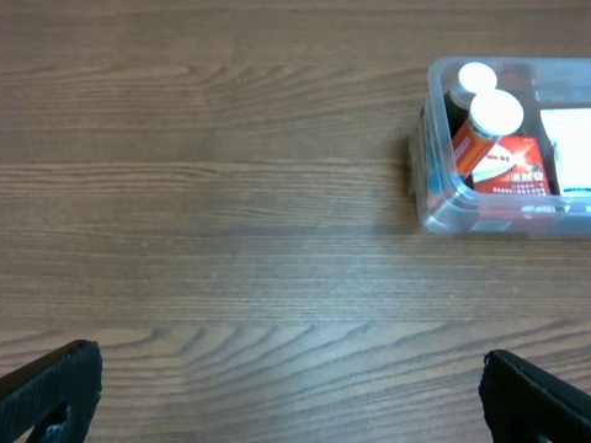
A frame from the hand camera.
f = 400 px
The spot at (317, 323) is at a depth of three hundred forty-three millimetres.
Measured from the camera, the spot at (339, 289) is three hundred fifty-five millimetres away.
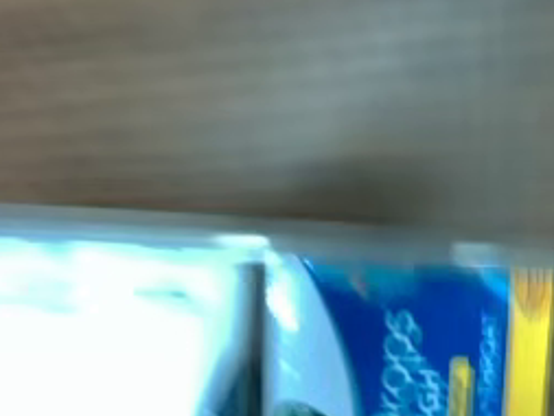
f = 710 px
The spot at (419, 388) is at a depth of one hundred ninety-three millimetres.
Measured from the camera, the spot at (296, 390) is one hundred ninety-five millimetres away.
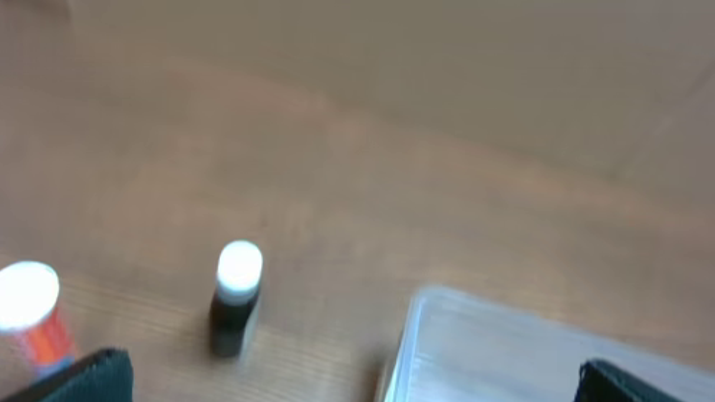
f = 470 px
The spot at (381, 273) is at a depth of four hundred eighty-one millimetres.
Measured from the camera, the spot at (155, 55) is six hundred thirty-six millimetres away.
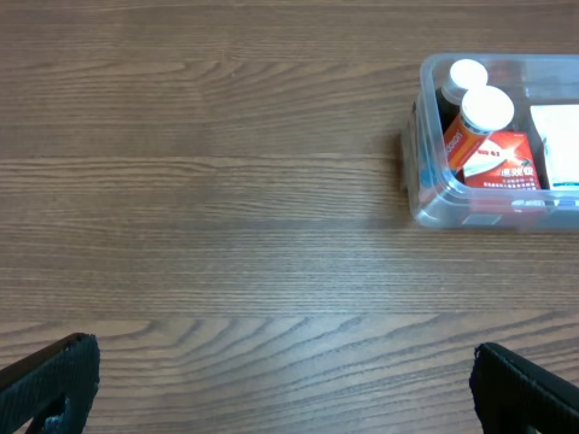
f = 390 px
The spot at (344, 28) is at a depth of four hundred sixty-seven millimetres.
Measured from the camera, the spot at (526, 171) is three hundred sixty millimetres away.
